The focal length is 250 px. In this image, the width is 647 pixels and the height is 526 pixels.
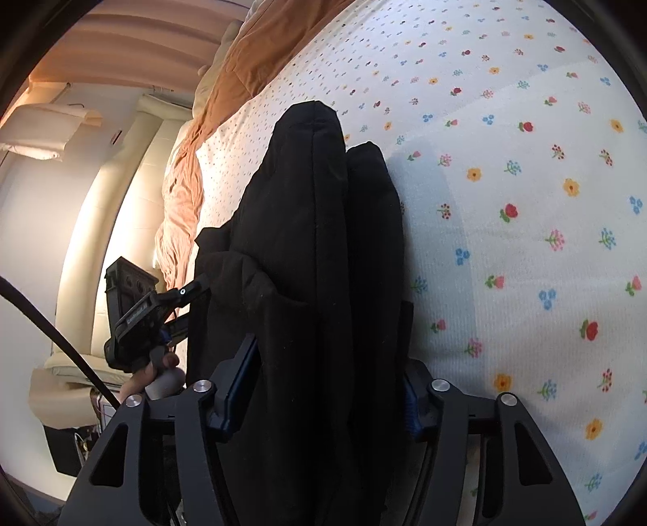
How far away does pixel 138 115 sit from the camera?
110.7 cm

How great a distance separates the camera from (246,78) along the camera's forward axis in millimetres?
532

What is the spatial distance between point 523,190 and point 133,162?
1.69 meters

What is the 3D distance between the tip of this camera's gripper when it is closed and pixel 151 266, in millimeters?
1249

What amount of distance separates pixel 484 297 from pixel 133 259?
1353 millimetres

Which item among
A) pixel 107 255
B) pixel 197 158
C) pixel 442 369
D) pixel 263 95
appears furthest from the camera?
pixel 107 255

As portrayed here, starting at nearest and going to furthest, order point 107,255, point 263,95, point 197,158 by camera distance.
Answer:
1. point 263,95
2. point 197,158
3. point 107,255

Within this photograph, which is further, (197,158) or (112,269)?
(197,158)

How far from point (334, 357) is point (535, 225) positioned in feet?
0.37

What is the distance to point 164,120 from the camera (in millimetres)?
1227

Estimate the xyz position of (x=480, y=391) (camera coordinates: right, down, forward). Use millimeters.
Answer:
(74, 52, 95)

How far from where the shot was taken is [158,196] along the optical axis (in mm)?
1125

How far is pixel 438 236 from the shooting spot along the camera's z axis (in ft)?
0.43

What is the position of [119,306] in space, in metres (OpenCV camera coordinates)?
(-0.235, 0.032, 0.227)

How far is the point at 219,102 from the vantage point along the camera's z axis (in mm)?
621

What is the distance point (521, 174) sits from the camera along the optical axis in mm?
94

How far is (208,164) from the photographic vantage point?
0.73 m

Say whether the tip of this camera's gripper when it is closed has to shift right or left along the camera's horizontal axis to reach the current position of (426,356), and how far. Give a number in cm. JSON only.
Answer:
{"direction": "right", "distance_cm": 5.3}

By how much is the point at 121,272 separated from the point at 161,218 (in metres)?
1.09

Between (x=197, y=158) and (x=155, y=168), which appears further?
(x=155, y=168)

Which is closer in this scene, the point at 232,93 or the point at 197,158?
the point at 232,93

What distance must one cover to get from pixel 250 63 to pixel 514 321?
0.79 metres

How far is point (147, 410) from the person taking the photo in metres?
0.07

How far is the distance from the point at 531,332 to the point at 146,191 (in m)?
1.54

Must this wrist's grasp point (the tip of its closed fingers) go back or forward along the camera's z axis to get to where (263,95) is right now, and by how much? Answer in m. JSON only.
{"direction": "forward", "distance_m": 0.417}

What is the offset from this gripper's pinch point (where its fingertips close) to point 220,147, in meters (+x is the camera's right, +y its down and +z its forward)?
(-0.315, -0.442, 0.546)

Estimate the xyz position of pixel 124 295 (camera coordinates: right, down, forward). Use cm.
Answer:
(-23.5, 2.1, 23.8)
